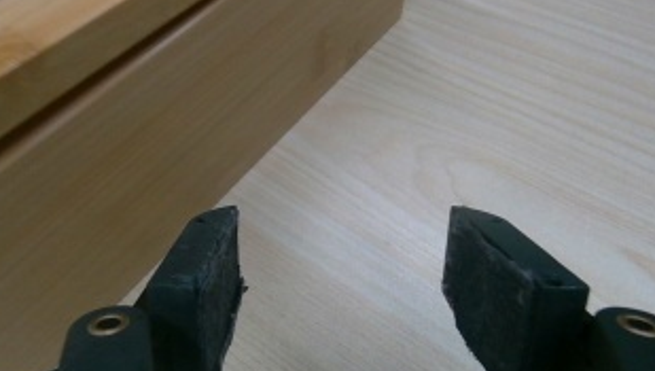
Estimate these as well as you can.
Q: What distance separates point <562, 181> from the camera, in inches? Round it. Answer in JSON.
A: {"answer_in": 7}
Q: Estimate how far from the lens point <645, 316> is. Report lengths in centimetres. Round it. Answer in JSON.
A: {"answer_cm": 7}
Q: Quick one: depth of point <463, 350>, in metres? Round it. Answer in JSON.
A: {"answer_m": 0.15}
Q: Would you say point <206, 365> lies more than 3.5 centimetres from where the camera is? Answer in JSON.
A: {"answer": true}
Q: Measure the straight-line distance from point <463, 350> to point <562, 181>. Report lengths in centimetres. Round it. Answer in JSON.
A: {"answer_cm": 8}
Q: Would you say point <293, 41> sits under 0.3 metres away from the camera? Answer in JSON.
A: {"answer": true}
